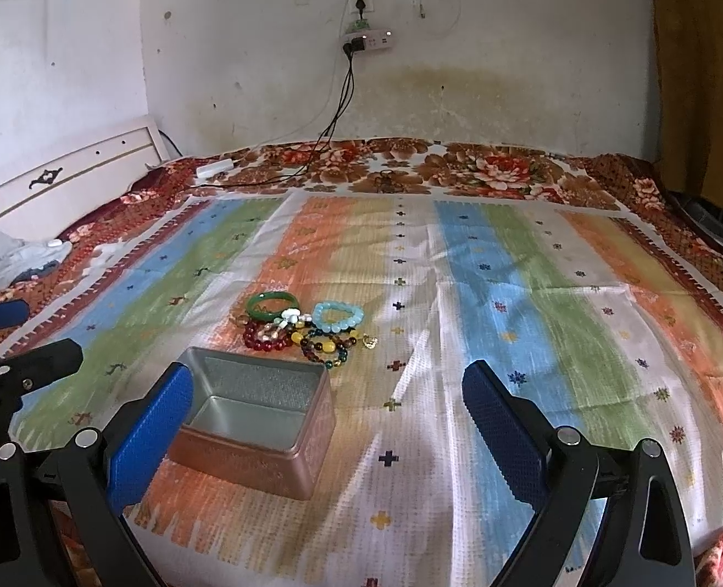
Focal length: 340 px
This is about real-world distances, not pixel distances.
Input: Between the point at (370, 8) and the point at (365, 255), what's the distance?
Output: approx. 901 mm
Input: Tell me the distance from the viewpoint to the point at (509, 387).
Output: approx. 321 mm
Input: From where this photo was taken, how far away is the point at (370, 8)?
Output: approx. 816 mm
Input: Let me know the depth of the point at (370, 443).
Output: approx. 269 mm
Input: The point at (387, 133) — depth?
Output: approx. 1071 mm
Input: camera to the point at (365, 255) distance pls
Output: approx. 568 mm
